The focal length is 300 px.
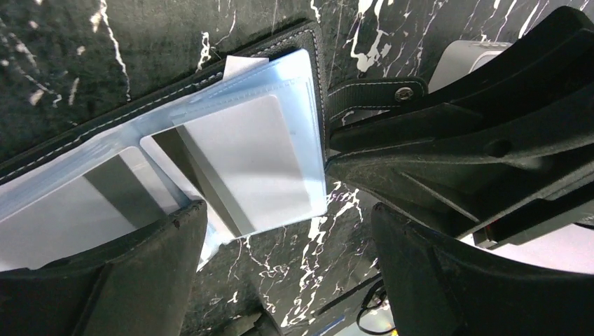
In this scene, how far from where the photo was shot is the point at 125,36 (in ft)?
0.31

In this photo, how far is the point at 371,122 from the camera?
0.17m

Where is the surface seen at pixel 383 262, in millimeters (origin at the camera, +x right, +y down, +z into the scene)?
(39, 39, 128)

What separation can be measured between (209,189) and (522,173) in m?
0.14

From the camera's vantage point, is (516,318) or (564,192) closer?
(516,318)

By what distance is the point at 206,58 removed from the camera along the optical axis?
113mm

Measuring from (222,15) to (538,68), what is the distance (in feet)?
0.44

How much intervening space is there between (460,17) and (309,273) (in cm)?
24.0

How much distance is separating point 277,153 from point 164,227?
0.06m

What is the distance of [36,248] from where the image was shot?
0.366ft

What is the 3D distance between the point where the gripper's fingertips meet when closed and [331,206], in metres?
0.10

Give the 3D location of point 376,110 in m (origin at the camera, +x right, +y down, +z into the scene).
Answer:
(0.055, -0.039, 0.195)

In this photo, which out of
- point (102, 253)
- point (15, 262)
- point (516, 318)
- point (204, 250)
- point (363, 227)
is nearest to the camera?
point (516, 318)

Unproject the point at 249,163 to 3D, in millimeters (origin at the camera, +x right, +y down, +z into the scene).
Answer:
(-19, -3, 138)

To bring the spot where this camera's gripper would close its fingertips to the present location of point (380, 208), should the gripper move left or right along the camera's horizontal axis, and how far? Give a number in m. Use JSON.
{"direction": "right", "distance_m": 0.042}

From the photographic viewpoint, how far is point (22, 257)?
110 millimetres

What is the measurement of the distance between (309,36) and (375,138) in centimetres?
6.9

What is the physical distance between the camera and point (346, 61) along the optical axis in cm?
15.5

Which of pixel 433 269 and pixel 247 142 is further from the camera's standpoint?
pixel 247 142

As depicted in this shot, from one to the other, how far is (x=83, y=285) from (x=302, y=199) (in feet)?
0.38

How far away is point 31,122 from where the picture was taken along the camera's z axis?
9.3 centimetres

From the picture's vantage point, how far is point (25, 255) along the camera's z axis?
110 mm

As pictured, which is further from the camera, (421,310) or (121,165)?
(121,165)

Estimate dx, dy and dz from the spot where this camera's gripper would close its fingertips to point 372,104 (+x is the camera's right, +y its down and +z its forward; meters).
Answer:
(0.049, -0.056, 0.024)

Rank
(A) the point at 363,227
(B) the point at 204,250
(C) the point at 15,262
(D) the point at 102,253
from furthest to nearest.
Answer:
(A) the point at 363,227 > (B) the point at 204,250 > (C) the point at 15,262 > (D) the point at 102,253

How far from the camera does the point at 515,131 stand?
0.385 ft

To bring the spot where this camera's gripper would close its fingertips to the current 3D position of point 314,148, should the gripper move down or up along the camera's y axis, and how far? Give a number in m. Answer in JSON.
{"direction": "up", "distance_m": 0.029}
